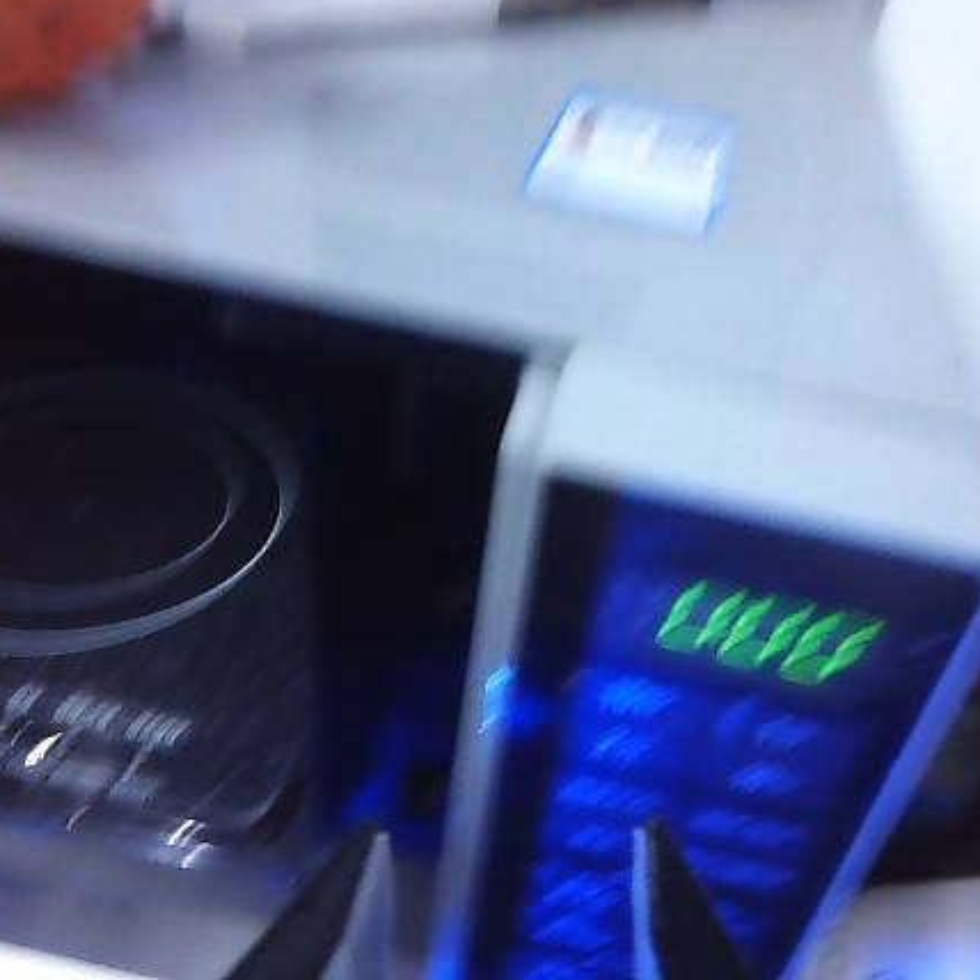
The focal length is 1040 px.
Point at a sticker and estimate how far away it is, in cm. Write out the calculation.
Location: (621, 156)
Opposite edges: (544, 143), (723, 179)
Apparent size = √((723 - 544)² + (179 - 143)²) = 183 px
True size ≈ 4.5 cm
Distance from the camera = focal length × true size / apparent size = 1040 × 4.5 / 183 = 25.6 cm
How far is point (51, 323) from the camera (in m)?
0.19
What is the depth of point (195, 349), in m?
0.19
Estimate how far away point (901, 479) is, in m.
0.17
